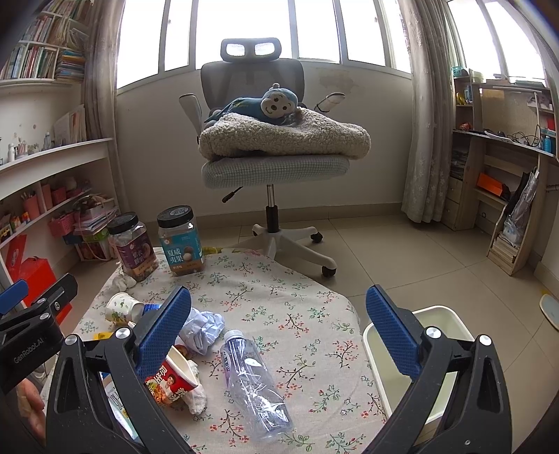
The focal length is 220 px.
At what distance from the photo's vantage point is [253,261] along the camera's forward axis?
57.0cm

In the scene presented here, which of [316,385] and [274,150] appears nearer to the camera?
[316,385]

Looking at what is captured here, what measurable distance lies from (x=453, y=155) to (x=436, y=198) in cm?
37.8

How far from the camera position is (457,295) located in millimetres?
671

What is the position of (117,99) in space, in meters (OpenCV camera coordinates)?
(-1.129, -0.903, 0.974)

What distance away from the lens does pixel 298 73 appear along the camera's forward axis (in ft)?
2.906

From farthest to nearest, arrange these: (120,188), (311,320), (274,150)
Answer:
1. (120,188)
2. (274,150)
3. (311,320)

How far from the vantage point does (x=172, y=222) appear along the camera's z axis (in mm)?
456

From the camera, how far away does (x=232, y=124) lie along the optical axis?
1.837 feet

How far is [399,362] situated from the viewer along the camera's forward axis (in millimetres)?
67

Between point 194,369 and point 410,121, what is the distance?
1.781 m

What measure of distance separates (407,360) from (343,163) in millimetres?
662

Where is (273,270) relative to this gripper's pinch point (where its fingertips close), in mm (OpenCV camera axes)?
(-16, 73, 428)

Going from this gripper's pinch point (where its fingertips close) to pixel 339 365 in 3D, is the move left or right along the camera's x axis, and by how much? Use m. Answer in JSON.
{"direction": "right", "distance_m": 0.093}

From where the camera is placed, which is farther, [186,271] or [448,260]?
[448,260]

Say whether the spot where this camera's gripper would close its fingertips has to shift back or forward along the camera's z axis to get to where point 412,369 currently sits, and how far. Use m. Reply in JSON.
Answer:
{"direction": "back", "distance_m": 0.071}

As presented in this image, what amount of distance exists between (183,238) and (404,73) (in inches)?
68.96

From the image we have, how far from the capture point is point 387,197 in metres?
1.462

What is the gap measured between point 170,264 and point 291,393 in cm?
41.2

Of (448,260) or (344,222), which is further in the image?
(344,222)

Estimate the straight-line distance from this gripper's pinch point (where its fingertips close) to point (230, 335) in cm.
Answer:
23.1

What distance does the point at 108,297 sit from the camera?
0.415 m

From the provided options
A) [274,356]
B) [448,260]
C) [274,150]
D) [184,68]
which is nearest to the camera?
[274,356]

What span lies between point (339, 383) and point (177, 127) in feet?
4.747

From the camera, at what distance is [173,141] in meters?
1.178

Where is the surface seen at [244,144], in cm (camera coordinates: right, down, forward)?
(-10.0, -23.6, 56.8)

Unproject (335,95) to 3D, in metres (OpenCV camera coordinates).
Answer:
(0.209, -0.497, 0.680)
